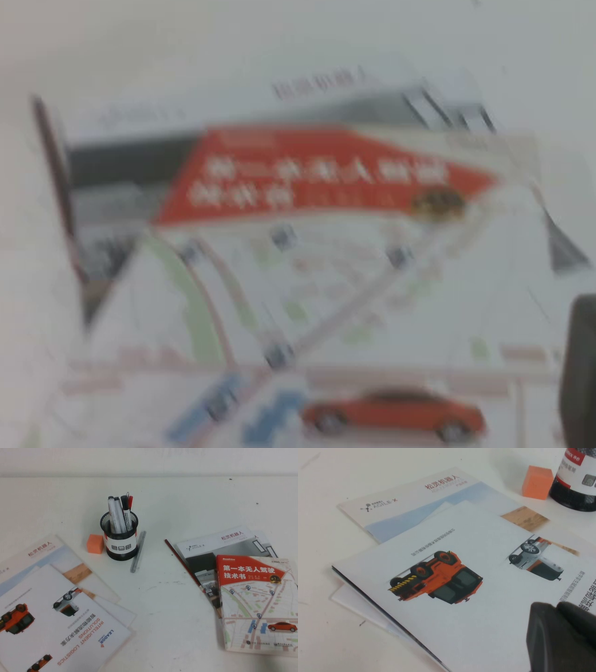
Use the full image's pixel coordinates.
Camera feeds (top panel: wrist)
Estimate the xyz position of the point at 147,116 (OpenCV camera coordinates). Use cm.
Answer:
(-9.2, -6.5, 49.4)

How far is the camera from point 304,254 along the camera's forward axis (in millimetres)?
341

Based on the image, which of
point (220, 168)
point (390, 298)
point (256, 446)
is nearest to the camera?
point (256, 446)

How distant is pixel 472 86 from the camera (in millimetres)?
486

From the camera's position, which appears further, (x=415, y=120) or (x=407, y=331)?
(x=415, y=120)

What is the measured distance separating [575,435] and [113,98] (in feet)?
1.481

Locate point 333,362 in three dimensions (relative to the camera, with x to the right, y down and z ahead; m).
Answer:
(0.012, 0.049, 0.289)

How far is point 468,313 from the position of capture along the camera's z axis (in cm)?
30.6

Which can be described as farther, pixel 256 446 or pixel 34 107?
pixel 34 107

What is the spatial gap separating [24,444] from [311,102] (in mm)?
279

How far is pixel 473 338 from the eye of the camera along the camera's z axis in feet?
0.968

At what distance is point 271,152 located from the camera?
409mm

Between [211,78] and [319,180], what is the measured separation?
17.7cm

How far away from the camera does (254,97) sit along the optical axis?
0.502m

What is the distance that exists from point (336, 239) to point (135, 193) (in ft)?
0.425

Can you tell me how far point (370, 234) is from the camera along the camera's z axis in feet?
1.145

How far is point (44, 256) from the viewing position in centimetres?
38.6
